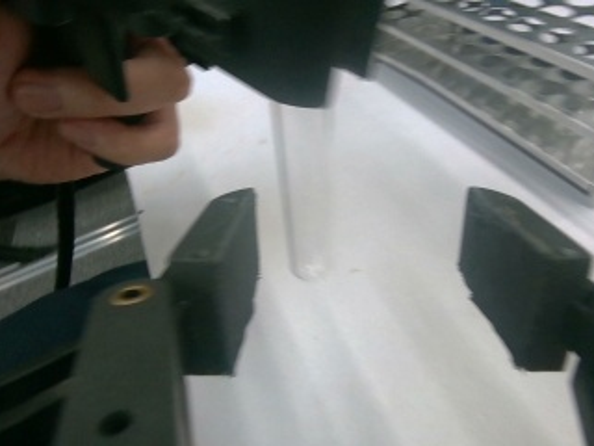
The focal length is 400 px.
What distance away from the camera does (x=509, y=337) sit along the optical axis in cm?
8.5

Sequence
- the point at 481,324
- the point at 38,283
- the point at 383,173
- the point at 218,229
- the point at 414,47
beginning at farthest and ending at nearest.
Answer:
the point at 38,283 → the point at 414,47 → the point at 383,173 → the point at 481,324 → the point at 218,229

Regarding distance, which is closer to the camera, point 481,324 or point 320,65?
point 320,65

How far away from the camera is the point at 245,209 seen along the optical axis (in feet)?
0.320

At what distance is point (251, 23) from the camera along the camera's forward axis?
81 mm

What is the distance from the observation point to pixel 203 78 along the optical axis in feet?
1.363

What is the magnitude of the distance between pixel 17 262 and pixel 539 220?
1.532 m

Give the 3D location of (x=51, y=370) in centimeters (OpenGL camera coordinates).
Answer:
(-4.1, -2.5, -7.1)

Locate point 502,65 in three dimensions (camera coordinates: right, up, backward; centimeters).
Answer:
(13.0, 10.0, -24.5)

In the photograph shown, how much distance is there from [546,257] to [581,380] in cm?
2.3

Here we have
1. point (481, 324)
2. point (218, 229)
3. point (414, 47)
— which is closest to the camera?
point (218, 229)

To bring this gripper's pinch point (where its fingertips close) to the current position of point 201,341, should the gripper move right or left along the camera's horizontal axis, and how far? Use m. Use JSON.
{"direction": "left", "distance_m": 0.037}

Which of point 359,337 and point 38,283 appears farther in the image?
point 38,283

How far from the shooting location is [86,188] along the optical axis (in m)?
1.448

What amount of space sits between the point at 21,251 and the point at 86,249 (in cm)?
22.5

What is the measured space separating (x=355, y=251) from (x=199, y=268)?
164 millimetres

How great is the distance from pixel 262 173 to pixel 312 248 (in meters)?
0.087

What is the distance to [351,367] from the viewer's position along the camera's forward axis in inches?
7.32

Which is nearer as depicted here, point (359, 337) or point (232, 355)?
point (232, 355)

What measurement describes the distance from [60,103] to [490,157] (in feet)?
0.796

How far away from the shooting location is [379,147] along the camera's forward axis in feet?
0.953

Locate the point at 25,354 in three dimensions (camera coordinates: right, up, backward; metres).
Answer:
(-0.173, -0.084, -0.272)

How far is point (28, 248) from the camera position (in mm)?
1324

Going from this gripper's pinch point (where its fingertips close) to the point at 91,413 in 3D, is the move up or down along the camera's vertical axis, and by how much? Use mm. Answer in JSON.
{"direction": "down", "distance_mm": 17}

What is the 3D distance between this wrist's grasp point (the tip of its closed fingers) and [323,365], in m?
0.099

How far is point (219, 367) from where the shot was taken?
0.272ft

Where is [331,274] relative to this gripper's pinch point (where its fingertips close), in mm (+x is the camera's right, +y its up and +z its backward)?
(1, -22, -113)
